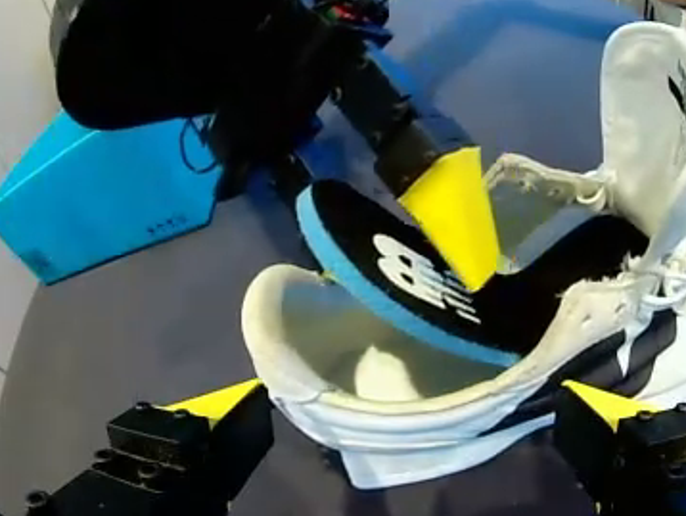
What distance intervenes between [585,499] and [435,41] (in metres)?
0.580

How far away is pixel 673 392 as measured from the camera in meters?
0.137

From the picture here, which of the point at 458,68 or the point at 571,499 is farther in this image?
the point at 458,68

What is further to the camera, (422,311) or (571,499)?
(571,499)

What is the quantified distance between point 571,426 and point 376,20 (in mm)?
141

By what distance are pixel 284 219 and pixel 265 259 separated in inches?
1.76

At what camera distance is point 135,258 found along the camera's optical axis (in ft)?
1.331

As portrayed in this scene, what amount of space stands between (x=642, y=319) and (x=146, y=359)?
0.338m

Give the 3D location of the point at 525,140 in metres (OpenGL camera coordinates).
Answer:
(0.159, 0.103, -0.321)

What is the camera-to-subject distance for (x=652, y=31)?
8.2cm

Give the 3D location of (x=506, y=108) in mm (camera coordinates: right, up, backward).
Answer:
(160, 150, -360)

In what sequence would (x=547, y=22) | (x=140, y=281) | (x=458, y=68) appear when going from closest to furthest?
(x=140, y=281) → (x=458, y=68) → (x=547, y=22)

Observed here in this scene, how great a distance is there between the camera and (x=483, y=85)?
15.85 inches

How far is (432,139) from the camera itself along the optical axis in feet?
0.337

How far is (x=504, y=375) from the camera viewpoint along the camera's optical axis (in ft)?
0.383

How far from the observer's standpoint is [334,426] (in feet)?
0.471

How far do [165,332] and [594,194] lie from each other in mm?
321

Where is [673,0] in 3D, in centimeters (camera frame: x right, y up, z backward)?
(137.1, 111.8, -103.5)

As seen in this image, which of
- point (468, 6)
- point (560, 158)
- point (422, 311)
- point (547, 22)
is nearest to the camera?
point (422, 311)

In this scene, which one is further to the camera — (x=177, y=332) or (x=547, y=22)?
(x=547, y=22)

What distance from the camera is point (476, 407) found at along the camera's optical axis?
0.402ft

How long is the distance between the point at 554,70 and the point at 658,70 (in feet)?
1.196

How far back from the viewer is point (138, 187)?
352mm
